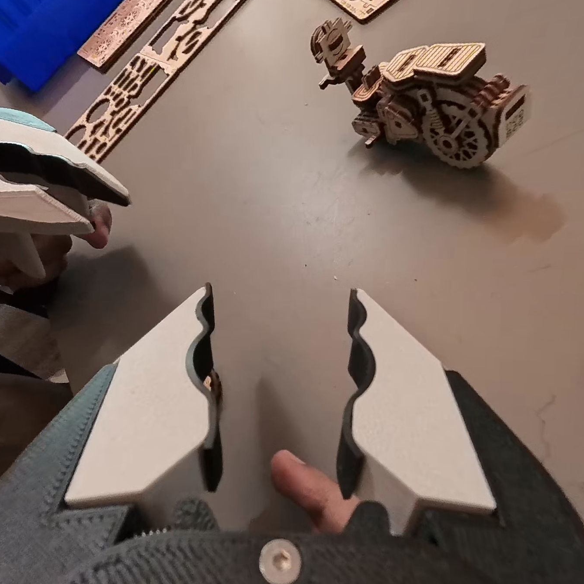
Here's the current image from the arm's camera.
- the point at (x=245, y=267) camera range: 20.2 cm
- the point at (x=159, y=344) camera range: 9.6 cm
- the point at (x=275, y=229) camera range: 20.6 cm
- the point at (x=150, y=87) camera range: 34.5 cm
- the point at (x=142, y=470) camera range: 6.3 cm
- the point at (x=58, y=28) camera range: 44.8 cm
